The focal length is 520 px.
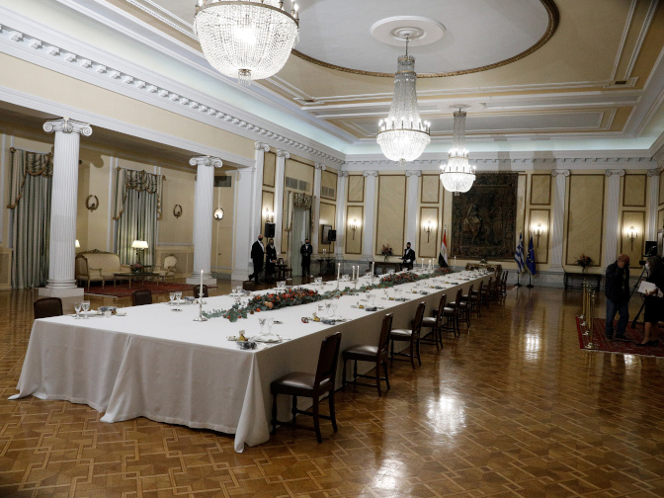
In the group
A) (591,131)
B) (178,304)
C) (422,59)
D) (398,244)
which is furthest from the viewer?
(398,244)

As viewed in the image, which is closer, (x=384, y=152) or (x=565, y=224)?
(x=384, y=152)

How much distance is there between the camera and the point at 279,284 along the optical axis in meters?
9.62

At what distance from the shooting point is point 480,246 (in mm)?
20221

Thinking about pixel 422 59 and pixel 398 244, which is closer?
pixel 422 59

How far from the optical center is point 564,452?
4.12 metres

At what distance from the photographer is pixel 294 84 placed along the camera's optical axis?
13.6 meters

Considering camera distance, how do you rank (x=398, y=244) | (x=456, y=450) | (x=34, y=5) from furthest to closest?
1. (x=398, y=244)
2. (x=34, y=5)
3. (x=456, y=450)

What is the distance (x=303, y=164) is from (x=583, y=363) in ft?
44.0

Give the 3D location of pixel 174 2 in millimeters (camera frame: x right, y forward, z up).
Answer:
(-2776, 9287, 4349)

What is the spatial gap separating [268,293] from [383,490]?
392 centimetres

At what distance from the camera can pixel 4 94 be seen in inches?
358

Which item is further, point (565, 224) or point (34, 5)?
point (565, 224)

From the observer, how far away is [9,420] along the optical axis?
4228mm

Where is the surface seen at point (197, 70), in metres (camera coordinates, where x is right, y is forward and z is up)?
(-3.26, 12.73, 4.32)

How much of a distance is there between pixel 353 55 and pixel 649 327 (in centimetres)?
786

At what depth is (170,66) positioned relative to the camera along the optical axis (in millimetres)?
12408

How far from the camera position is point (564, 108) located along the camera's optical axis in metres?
14.5

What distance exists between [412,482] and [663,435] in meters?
2.59

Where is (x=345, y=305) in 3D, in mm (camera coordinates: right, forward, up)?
(174, 6724, -732)

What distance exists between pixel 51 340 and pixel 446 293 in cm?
658

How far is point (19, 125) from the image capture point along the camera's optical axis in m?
11.9

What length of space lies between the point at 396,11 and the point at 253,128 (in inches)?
287
